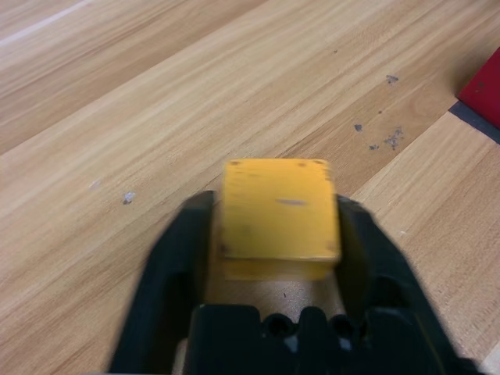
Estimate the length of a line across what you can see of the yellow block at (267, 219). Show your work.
Real size ≈ 4.0 cm
Opposite edges: (222, 219), (337, 219)
Size in pixels = 337 − 222 = 115 px
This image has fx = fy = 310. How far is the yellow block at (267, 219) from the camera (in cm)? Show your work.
Distance from the camera = focal length × real size ÷ size in pixels = 310 × 4.0 ÷ 115 = 10.8 cm
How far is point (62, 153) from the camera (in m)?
0.163
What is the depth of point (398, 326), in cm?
6.2
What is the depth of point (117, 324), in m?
0.124
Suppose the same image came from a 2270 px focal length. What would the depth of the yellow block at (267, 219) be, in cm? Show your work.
Distance from the camera = focal length × real size ÷ size in pixels = 2270 × 4.0 ÷ 115 = 79.0 cm
